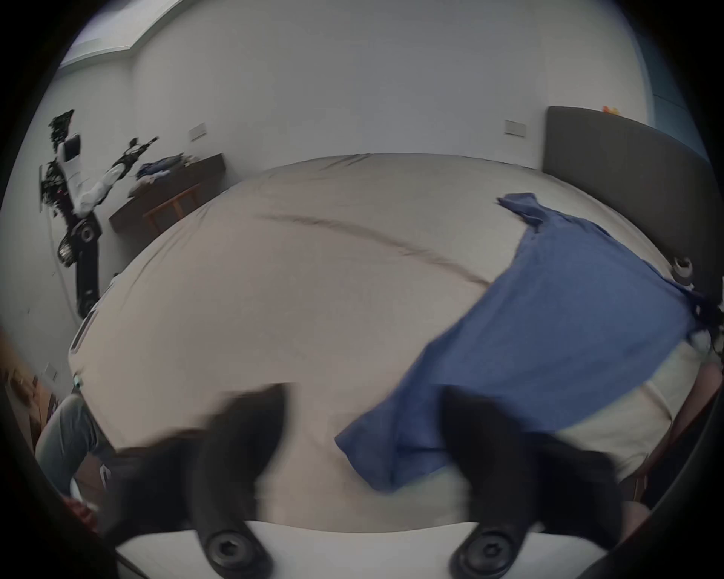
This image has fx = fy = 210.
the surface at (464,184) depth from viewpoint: 527 mm
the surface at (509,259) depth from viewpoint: 243 mm
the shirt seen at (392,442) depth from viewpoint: 117 mm
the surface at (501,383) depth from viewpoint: 139 mm
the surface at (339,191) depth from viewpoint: 529 mm
